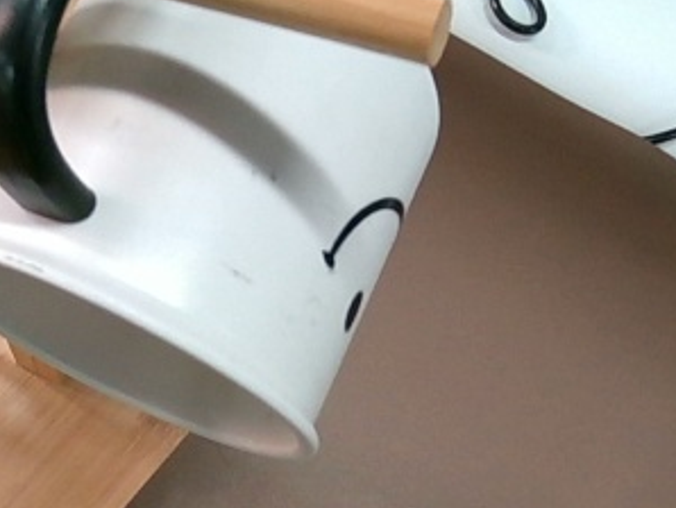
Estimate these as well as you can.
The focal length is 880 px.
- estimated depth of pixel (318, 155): 17.1 cm
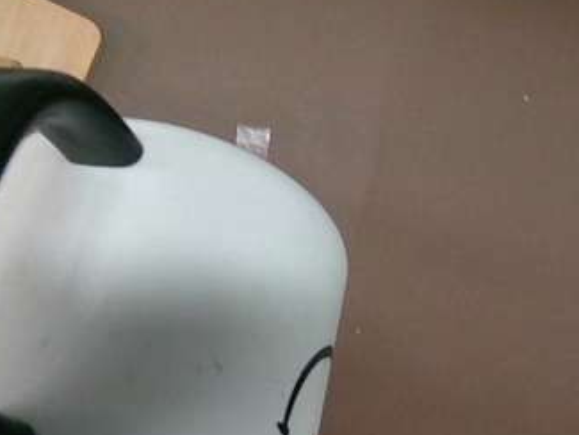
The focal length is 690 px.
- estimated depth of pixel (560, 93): 54.2 cm
